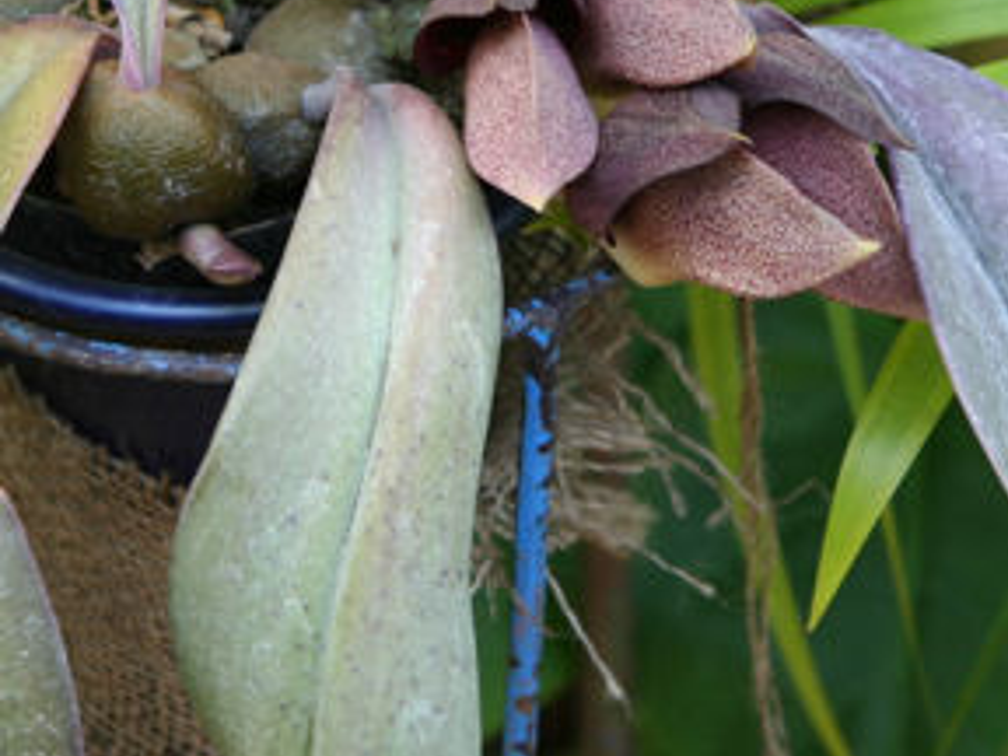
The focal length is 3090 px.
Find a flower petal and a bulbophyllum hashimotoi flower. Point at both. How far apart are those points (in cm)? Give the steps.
Flower petal: at (733, 232), depth ≈ 73.1 cm
Bulbophyllum hashimotoi flower: at (673, 110), depth ≈ 74.5 cm
Gap across the image ≈ 3.3 cm
Depth gap = 74.5 - 73.1 = 1.4 cm
Straight-line distance = √(gap across the image² + depth gap²) = √(3.3² + 1.4²) = 3.6 cm
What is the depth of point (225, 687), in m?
0.69
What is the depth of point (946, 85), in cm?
77.7
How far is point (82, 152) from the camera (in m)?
0.75
